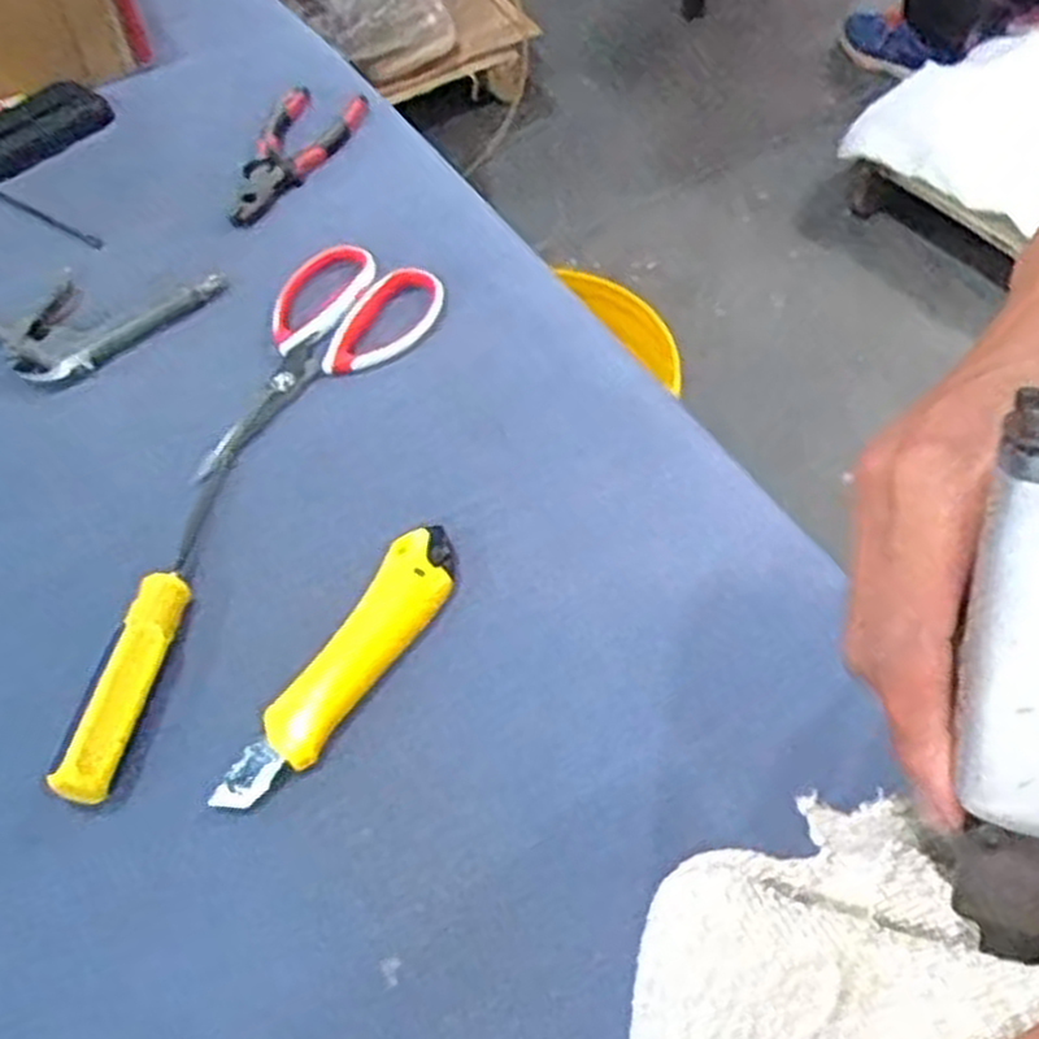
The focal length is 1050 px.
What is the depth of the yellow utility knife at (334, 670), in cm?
50.3
